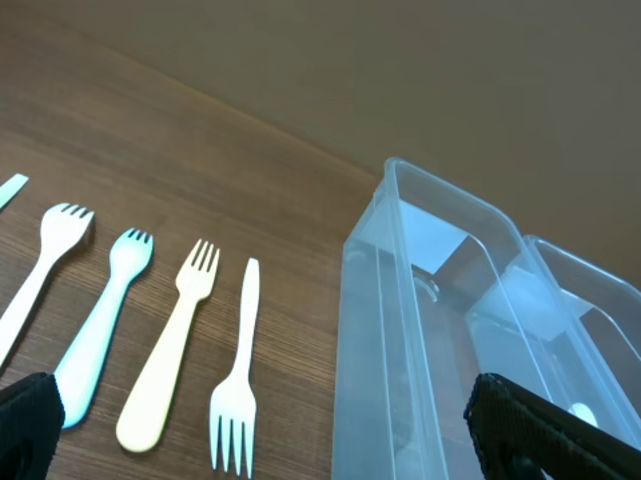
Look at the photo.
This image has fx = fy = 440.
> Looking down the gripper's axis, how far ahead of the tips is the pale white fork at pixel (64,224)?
Approximately 189 millimetres.
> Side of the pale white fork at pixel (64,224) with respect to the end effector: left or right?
Left.
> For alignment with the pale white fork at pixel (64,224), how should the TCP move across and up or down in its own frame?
Left: 134 millimetres, down: 43 millimetres.
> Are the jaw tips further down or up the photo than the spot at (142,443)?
Up.
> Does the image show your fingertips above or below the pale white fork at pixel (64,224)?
Below.
